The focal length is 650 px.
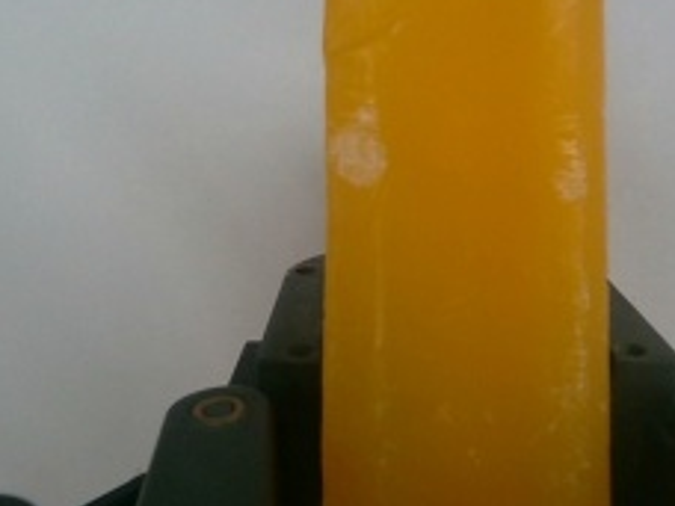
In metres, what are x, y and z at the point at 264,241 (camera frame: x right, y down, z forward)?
(-0.018, -0.003, 0.167)

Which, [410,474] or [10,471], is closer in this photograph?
[410,474]

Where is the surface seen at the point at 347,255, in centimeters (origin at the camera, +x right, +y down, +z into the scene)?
(0.1, 0.0, 7.2)

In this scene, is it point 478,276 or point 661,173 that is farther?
point 661,173

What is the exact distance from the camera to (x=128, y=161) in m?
0.169

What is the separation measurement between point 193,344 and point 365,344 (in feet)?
0.330

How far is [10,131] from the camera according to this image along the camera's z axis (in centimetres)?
17.1

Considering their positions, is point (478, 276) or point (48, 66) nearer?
point (478, 276)

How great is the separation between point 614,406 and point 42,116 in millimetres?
155

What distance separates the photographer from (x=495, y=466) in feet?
0.223

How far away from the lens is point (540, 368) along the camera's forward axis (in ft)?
0.222

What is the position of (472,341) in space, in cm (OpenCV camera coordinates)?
(1.5, 1.0, 6.9)

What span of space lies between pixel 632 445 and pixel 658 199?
112 mm

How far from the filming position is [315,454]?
7.9cm

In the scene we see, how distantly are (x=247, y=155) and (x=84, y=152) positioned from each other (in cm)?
4.1

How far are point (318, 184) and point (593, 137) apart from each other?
0.347 ft

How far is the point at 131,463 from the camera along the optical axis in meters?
0.159

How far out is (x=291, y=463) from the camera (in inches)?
3.13

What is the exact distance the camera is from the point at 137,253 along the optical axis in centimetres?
16.6

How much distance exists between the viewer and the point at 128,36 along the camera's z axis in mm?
175
